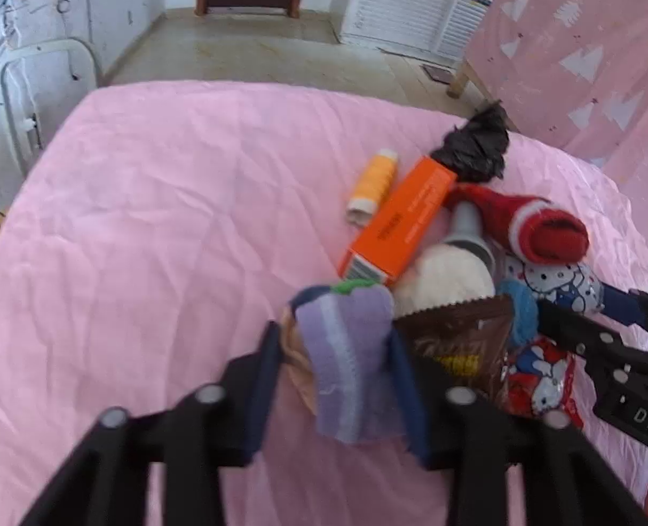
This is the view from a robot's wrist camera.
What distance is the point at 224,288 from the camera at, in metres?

0.14 m

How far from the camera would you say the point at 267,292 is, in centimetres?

14 cm

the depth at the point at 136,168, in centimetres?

17 cm

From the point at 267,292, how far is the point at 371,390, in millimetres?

67 mm

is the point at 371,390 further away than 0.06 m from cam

Yes

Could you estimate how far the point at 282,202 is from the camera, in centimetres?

17 cm

